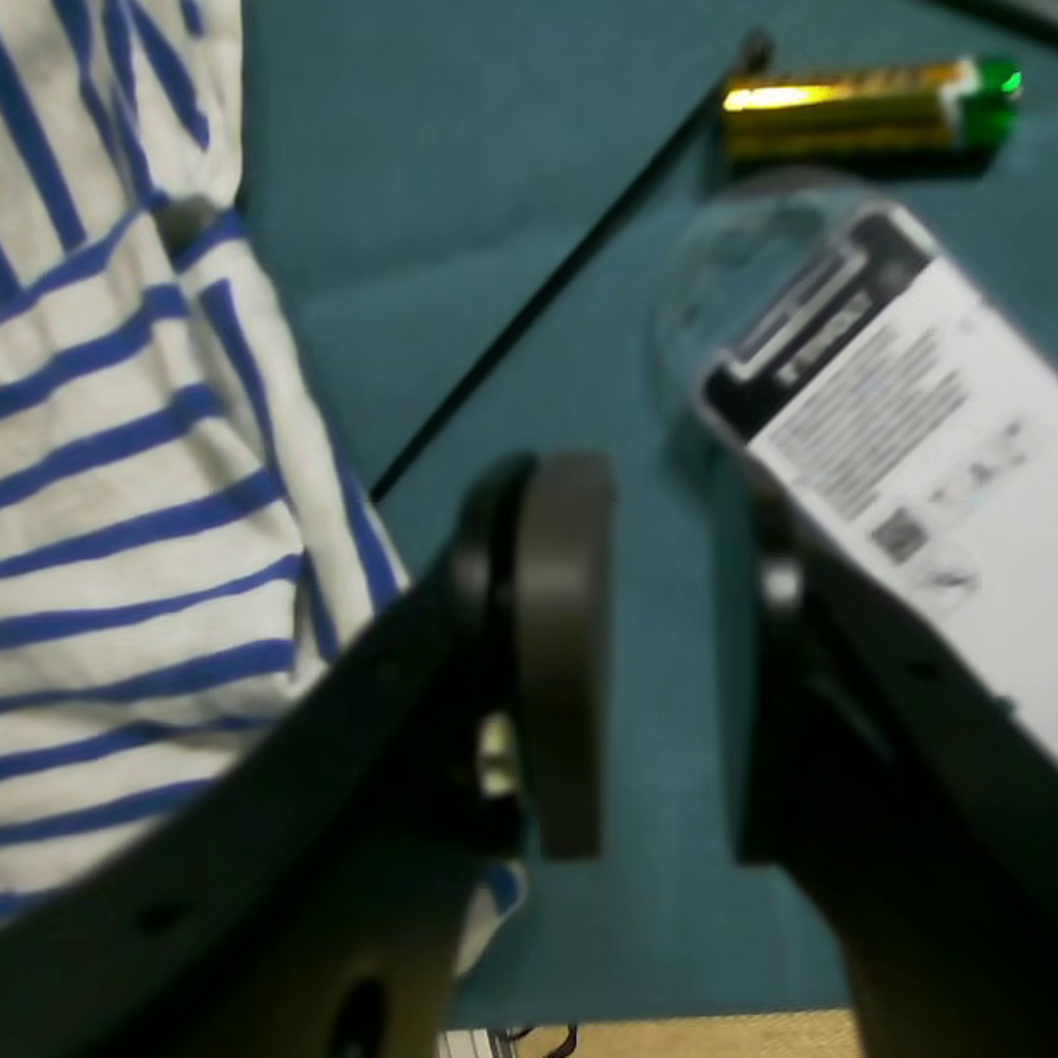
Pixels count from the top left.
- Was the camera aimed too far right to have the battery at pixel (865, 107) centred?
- no
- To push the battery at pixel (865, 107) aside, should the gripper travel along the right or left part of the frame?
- right
